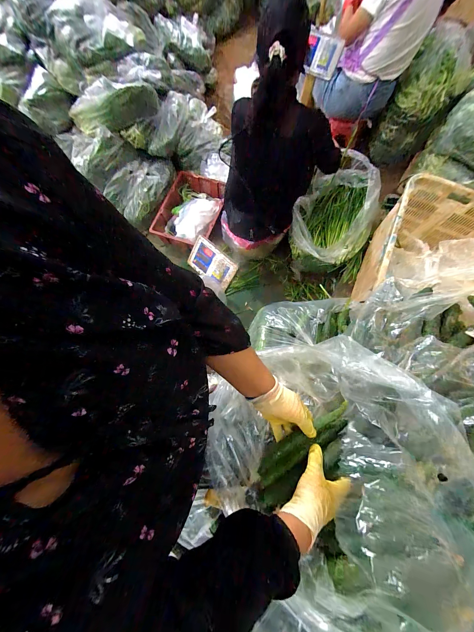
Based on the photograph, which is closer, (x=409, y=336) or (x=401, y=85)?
(x=409, y=336)

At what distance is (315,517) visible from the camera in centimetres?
33.8

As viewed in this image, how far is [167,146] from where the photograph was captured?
4.637 ft

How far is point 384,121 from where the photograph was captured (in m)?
1.552

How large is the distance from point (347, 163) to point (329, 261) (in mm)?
552

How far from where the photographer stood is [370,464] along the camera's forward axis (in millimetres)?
362

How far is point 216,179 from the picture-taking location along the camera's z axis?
149.7 centimetres

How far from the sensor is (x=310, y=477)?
0.381 metres

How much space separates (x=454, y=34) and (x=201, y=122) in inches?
52.65

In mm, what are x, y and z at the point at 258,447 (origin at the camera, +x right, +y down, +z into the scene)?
(43, 268, 463)

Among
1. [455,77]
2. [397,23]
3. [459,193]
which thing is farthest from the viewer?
[455,77]

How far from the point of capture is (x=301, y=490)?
37.0cm

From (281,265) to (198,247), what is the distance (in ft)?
1.867

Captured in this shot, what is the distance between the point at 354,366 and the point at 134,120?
1632 millimetres

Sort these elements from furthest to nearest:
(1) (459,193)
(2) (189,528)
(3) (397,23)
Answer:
(3) (397,23) > (1) (459,193) > (2) (189,528)

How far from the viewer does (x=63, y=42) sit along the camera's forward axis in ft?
3.847

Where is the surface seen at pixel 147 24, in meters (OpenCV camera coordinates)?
(-0.552, -1.769, 1.514)

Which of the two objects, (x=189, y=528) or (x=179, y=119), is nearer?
(x=189, y=528)

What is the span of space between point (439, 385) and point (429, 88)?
183.9cm

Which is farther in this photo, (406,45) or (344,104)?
(344,104)

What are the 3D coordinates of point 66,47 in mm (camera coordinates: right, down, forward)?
(-828, -1290, 1184)

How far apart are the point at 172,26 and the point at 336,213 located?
1546 millimetres

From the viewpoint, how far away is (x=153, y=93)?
1.295 m
